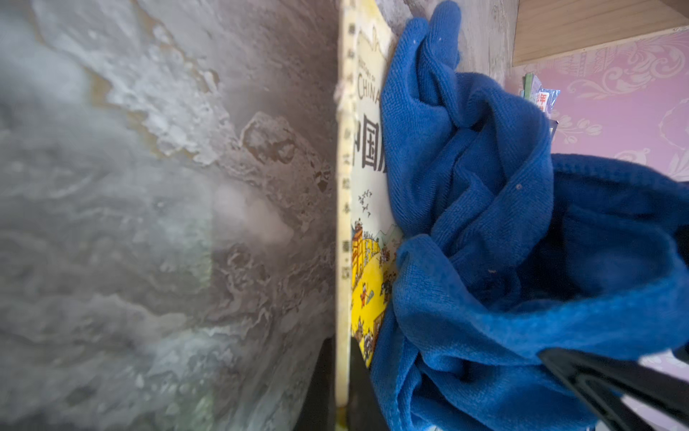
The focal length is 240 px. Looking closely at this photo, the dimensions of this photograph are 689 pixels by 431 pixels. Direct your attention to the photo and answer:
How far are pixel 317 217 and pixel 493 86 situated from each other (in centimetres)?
13.4

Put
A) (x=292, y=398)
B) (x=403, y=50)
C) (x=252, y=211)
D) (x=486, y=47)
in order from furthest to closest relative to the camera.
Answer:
1. (x=486, y=47)
2. (x=403, y=50)
3. (x=292, y=398)
4. (x=252, y=211)

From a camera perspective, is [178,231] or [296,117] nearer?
[178,231]

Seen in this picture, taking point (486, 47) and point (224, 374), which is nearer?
point (224, 374)

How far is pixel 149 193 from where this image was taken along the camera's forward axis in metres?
0.062

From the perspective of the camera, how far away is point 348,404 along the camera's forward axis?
0.212 feet

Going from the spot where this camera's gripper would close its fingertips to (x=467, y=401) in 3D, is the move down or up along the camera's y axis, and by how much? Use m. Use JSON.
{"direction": "down", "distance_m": 0.046}

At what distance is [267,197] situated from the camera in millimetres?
87

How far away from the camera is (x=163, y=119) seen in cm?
6.2

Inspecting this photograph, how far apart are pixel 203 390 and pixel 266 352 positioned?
2.3cm

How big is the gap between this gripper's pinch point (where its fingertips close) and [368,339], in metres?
0.047

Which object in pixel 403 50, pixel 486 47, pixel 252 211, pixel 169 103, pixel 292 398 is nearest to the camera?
pixel 169 103

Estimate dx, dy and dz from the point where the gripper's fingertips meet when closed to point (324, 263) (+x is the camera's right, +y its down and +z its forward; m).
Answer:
(-0.009, -0.028, 0.019)

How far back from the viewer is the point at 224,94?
73mm

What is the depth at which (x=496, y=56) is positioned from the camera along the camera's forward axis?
1.126 feet

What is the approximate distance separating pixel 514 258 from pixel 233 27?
163 millimetres

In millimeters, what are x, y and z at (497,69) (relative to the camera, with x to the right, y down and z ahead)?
(231, -198, 358)

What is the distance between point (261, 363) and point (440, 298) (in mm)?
89

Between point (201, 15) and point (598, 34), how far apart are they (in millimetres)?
570

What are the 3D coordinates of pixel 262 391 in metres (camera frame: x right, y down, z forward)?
(-0.031, 0.066, 0.095)

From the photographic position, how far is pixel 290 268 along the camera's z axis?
0.325ft

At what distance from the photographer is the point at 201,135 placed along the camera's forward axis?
2.72 inches

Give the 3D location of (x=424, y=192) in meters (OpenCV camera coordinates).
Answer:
(0.054, -0.012, 0.158)

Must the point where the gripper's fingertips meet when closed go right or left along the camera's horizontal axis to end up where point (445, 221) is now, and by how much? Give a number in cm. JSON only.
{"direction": "right", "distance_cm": 6.2}

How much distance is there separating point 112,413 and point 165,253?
38 mm

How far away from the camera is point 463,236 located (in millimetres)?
144

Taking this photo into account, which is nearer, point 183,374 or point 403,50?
point 183,374
